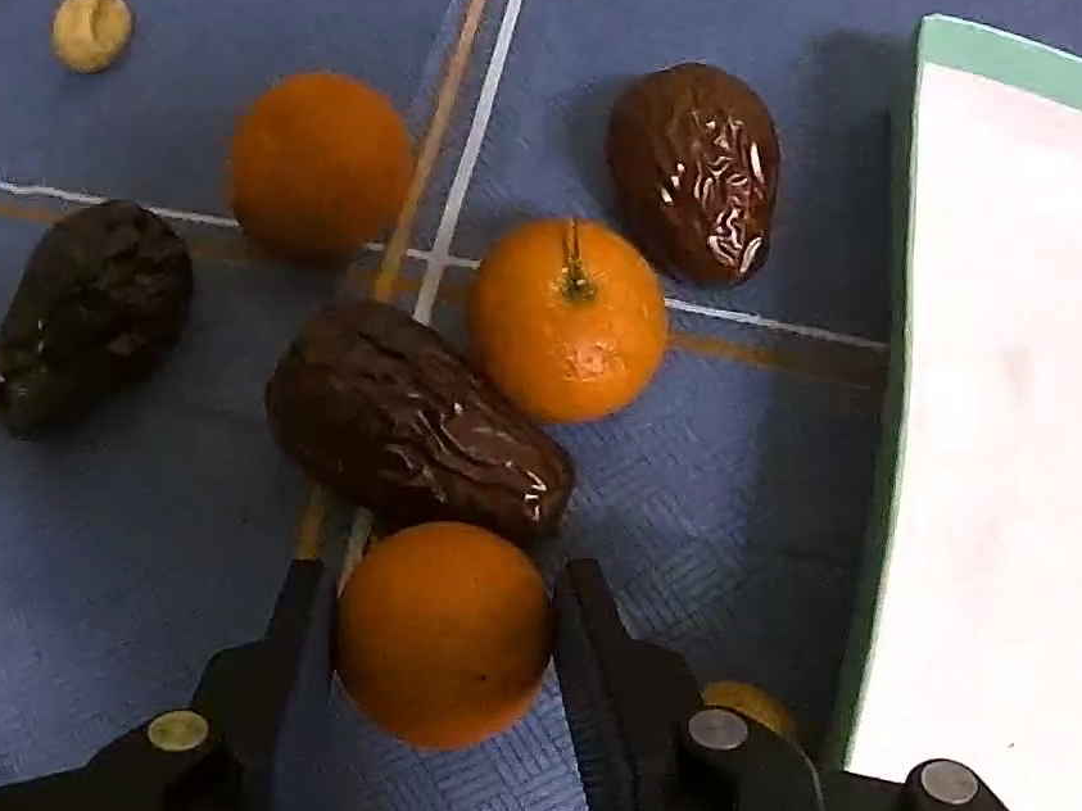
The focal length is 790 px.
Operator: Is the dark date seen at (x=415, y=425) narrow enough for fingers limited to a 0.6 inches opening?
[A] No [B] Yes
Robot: A
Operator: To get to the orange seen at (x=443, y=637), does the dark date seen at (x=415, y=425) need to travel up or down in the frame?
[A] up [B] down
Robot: B
